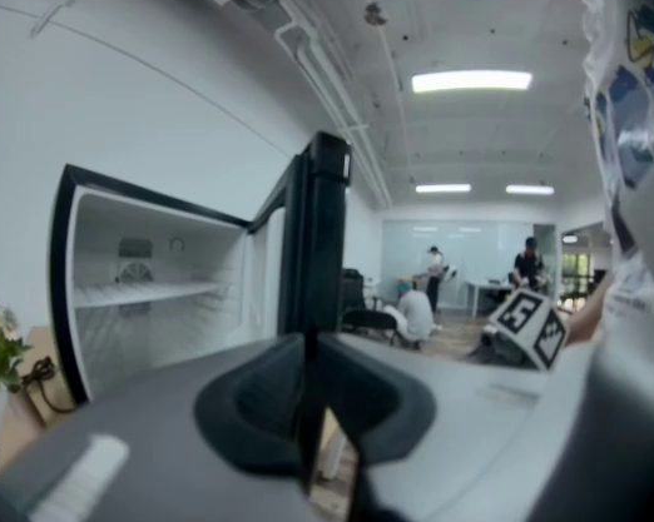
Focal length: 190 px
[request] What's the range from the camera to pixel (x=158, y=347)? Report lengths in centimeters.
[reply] 39.1cm
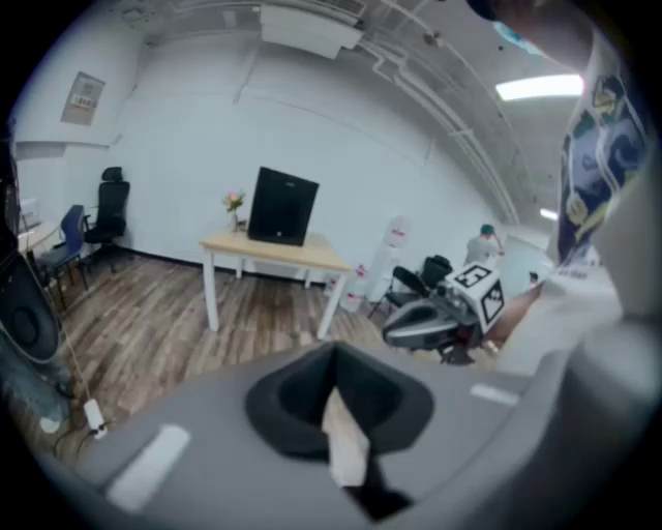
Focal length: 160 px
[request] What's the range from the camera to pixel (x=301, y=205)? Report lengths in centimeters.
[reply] 104.3cm
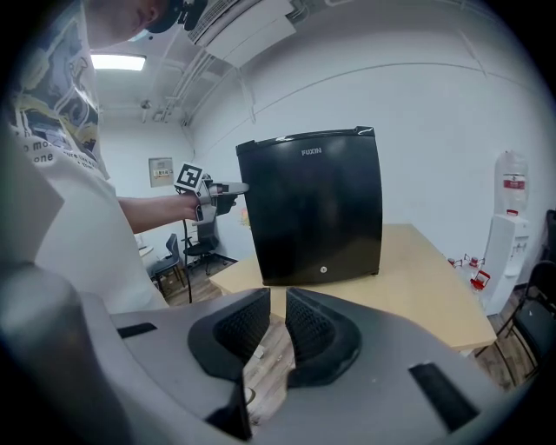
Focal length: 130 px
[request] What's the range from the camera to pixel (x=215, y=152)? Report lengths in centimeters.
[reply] 184.3cm
